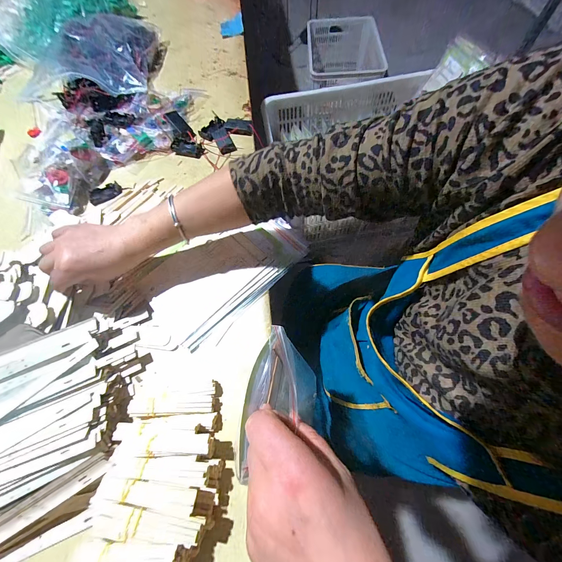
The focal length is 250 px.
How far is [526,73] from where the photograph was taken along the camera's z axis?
17.5 centimetres

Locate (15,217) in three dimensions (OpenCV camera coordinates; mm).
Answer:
(-514, -123, 490)

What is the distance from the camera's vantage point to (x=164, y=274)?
410 mm

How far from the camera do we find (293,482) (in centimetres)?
15.4

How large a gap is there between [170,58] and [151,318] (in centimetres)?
73.7

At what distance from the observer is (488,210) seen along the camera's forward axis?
0.198 metres

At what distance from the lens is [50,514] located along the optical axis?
29.4cm

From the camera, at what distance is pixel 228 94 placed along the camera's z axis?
0.638 meters

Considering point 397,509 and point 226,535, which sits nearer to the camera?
point 226,535

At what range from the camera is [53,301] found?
37.7cm

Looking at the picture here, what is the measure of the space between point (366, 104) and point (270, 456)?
1.034 meters

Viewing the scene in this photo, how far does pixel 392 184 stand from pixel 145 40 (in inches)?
32.98

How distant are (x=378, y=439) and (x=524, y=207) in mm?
384

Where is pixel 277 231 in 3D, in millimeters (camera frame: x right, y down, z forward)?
(-6, -86, 438)

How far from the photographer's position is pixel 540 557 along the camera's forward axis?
0.582 ft

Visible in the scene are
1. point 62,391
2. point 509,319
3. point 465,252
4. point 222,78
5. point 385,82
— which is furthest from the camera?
point 385,82

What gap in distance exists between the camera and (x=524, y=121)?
17.3 cm

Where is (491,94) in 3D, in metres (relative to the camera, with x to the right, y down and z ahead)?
(0.150, -0.133, 0.181)

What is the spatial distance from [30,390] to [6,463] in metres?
0.079

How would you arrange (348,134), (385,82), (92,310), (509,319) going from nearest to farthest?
(509,319) < (348,134) < (92,310) < (385,82)

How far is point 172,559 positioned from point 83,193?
584 mm

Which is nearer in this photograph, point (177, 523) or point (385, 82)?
point (177, 523)

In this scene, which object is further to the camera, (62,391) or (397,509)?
(397,509)
